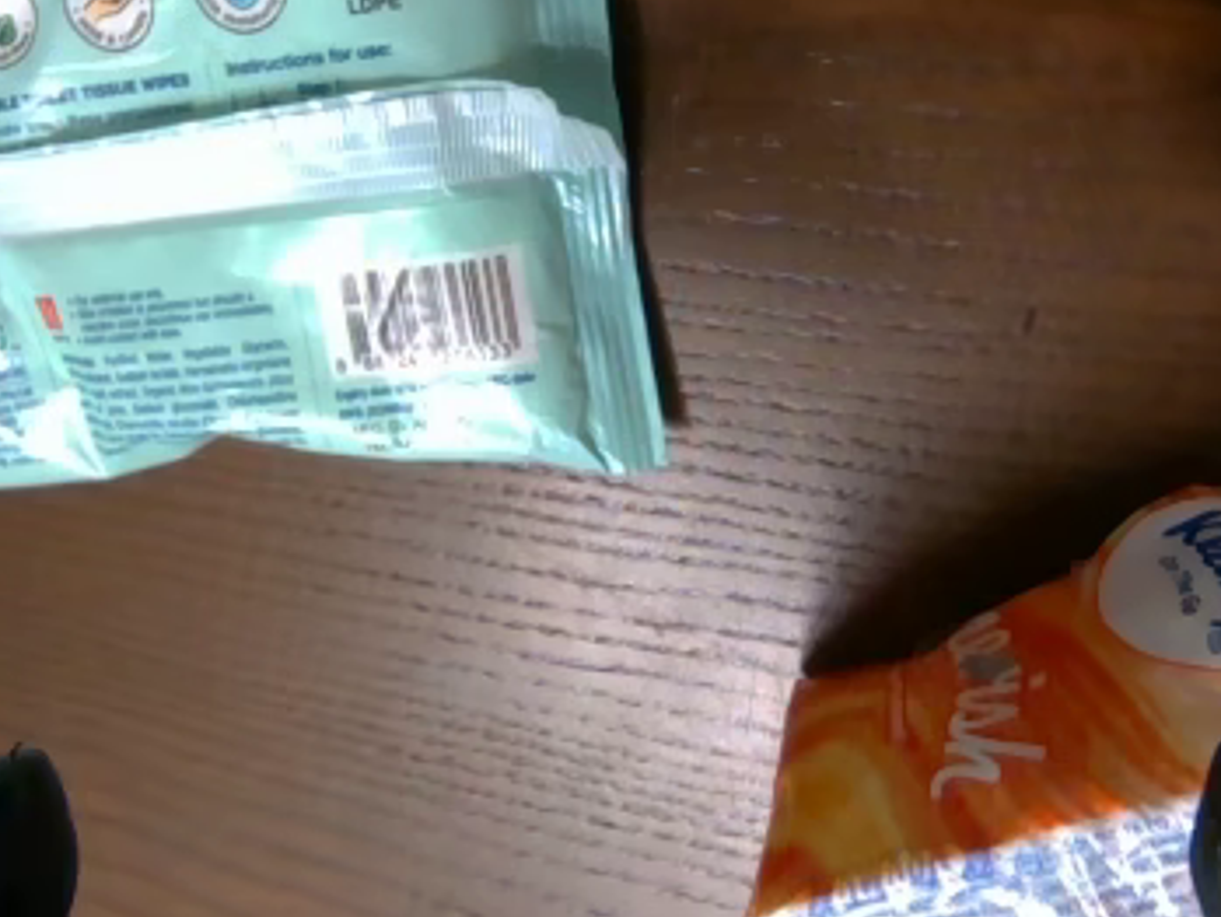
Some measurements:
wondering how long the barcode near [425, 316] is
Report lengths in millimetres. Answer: 27
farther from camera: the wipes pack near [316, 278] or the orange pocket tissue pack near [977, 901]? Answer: wipes pack
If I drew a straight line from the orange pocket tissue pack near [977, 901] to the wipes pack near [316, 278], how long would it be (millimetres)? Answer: 110
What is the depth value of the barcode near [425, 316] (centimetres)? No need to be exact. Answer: 15
